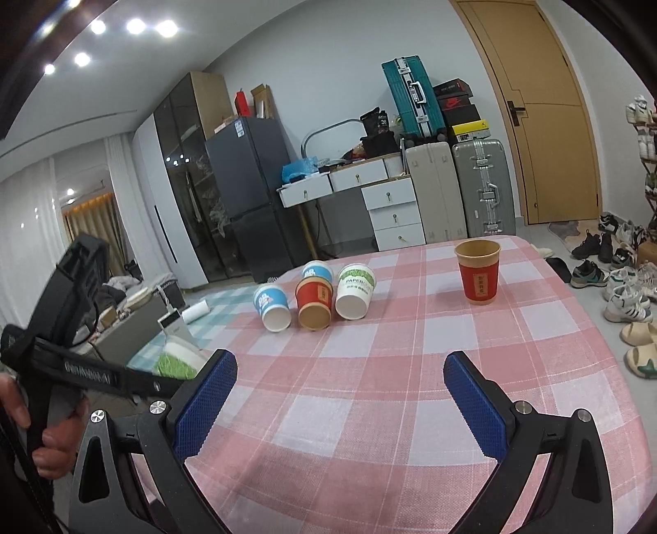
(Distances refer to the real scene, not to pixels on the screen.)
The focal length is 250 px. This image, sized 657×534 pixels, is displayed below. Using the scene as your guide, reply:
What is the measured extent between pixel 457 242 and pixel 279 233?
162.3 cm

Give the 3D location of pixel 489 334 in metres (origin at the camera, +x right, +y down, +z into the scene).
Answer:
(0.197, 0.067, 0.283)

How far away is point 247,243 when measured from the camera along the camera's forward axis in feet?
6.991

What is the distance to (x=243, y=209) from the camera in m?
1.984

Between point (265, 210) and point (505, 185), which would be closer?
point (505, 185)

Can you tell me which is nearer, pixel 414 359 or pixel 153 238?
pixel 414 359

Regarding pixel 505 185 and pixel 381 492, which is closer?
pixel 381 492

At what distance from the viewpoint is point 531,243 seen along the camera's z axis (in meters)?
1.438

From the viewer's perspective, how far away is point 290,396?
0.980 feet

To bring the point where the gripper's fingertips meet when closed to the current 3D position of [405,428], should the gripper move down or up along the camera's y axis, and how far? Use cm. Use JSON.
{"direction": "down", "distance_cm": 10.5}

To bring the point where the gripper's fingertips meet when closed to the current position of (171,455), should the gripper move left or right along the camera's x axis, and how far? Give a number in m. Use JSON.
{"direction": "left", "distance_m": 0.046}

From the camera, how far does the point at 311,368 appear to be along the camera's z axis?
0.341 meters

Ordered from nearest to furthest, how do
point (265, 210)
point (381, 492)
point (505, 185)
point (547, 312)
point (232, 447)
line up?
1. point (381, 492)
2. point (232, 447)
3. point (547, 312)
4. point (505, 185)
5. point (265, 210)

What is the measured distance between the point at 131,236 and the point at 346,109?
2838 mm

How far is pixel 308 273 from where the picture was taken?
1.712 feet

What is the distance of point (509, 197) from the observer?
1.279m

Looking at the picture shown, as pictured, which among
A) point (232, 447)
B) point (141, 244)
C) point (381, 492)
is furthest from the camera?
point (141, 244)

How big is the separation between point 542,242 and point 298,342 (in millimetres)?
1879

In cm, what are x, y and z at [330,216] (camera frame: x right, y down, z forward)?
(-7.5, -62.3, 229.0)

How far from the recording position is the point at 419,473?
16.2 cm

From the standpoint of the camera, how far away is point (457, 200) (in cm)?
144.8

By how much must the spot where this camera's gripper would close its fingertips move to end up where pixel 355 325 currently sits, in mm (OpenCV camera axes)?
(26, 32, 280)

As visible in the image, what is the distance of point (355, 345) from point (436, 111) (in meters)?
1.634

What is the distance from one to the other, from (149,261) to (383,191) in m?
2.898

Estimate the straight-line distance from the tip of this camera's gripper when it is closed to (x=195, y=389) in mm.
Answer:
75

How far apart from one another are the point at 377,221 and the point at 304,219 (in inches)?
28.78

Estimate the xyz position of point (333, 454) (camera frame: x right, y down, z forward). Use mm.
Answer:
(-6, 167, 207)
